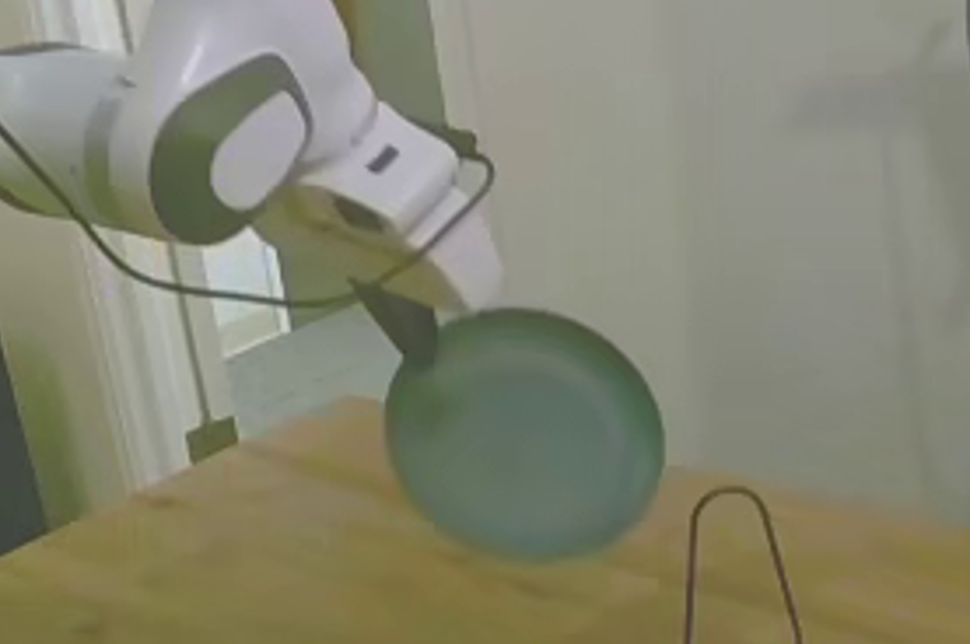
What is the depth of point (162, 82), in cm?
69.9
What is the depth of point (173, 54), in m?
0.706
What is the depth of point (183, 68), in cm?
70.3
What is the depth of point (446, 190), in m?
0.812
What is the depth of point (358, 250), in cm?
86.5
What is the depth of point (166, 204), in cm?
69.5
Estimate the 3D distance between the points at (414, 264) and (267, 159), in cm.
13.8
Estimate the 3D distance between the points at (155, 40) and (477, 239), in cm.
22.1
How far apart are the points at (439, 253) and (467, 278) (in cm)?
2.8
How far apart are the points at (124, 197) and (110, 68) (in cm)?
7.6
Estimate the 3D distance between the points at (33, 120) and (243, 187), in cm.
12.1
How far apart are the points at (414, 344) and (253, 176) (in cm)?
24.8
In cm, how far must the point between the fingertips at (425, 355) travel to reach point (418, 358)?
1.9
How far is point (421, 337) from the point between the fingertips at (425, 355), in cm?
3.1
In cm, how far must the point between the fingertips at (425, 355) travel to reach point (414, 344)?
3.4
